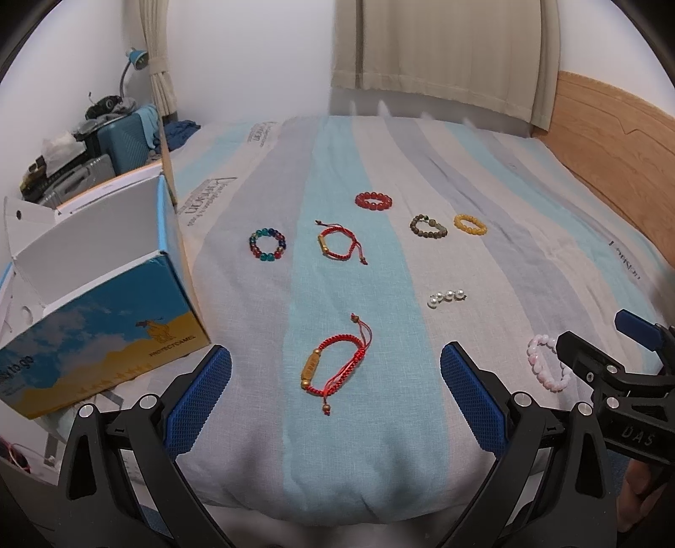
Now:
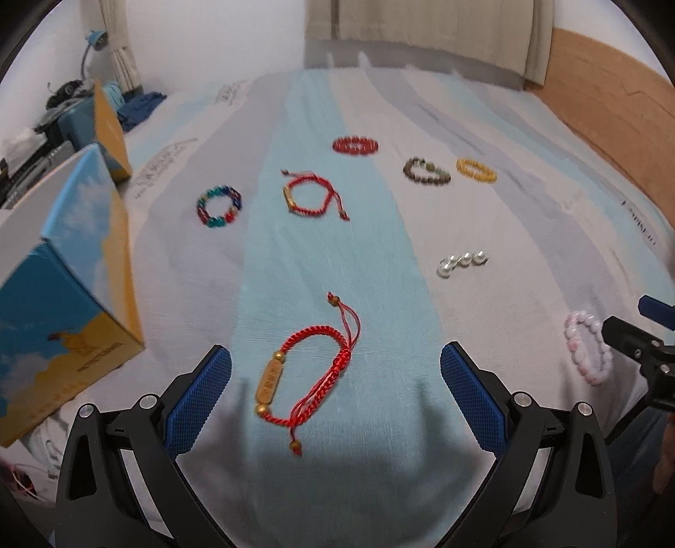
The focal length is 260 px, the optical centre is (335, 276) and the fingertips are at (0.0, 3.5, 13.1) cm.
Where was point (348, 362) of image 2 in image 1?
[363, 359]
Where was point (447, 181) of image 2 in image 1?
[444, 234]
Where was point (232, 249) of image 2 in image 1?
[282, 278]
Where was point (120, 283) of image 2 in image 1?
[191, 293]
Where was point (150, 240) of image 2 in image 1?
[209, 263]
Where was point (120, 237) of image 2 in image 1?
[183, 256]
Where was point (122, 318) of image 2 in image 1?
[200, 318]
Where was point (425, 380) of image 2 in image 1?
[419, 373]
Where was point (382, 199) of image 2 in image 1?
[392, 249]
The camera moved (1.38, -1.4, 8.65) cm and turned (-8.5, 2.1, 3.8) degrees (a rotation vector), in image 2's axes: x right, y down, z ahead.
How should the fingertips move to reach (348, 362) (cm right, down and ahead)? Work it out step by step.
Same point in image 1: (363, 359)
Lens distortion: small
With the camera's turn undone = (363, 359) rotated by (8.5, -2.1, -3.8) degrees = (357, 316)
Disparity in y = 316 − 362 = -46 px
Pixels from centre = 316 − 276 = 40 px
Depth = (focal length × move down − pixels from centre × move ahead) ÷ disparity = (260 × (-1.4) − 40 × 8.65) ÷ (-46) = (-364 − 346) ÷ (-46) = -710 ÷ (-46) = 15.4 cm
Right of the camera ≈ 0.8 cm
Down from the camera ≈ 5.3 cm
Offset = (right, down, depth) − fingertips = (0.8, 5.3, 15.4) − (0.0, 3.5, 13.1) = (0.8, 1.8, 2.3) cm
Is that point where the fingertips would close? no
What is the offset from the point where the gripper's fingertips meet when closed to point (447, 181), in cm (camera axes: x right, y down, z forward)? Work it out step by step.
Same point in image 1: (444, 234)
Lens distortion: too large to triangulate
Depth ≈ 28.2 cm
Right of the camera ≈ 13.7 cm
Down from the camera ≈ -11.7 cm
Offset = (right, down, depth) − fingertips = (13.7, -11.7, 28.2) − (0.0, 3.5, 13.1) = (13.7, -15.2, 15.1) cm
Is that point where the fingertips would close? no
